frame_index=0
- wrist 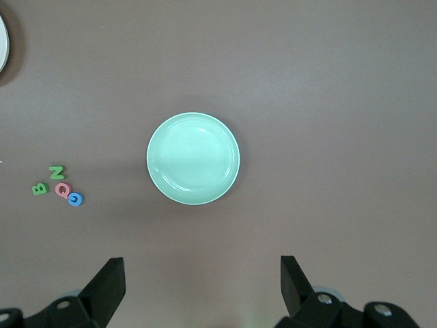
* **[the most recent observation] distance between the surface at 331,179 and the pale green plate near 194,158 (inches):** 12
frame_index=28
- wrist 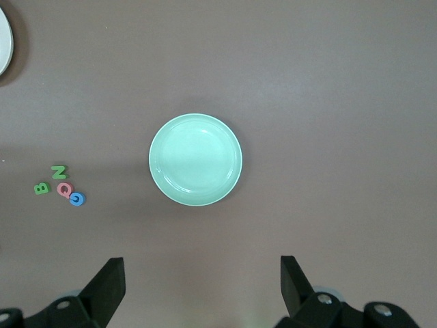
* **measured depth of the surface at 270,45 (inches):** 21
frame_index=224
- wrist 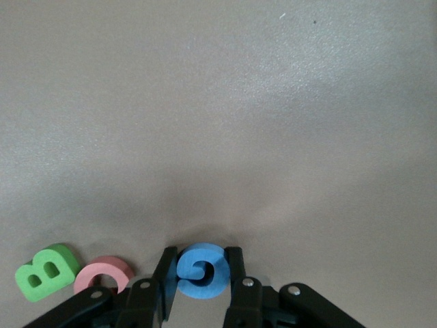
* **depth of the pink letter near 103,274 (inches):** 6
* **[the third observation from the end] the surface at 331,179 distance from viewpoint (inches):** 23
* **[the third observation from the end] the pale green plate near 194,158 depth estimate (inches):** 23
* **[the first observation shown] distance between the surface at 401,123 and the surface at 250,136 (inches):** 13
